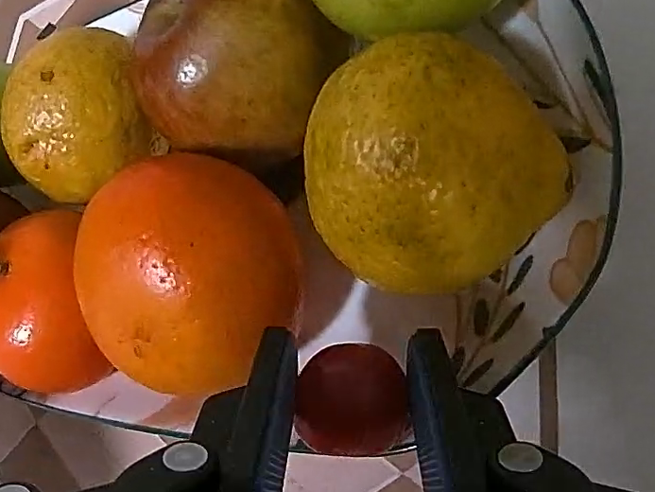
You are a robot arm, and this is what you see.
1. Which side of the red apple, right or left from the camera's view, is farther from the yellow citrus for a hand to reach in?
left
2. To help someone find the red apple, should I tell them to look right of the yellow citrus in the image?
no
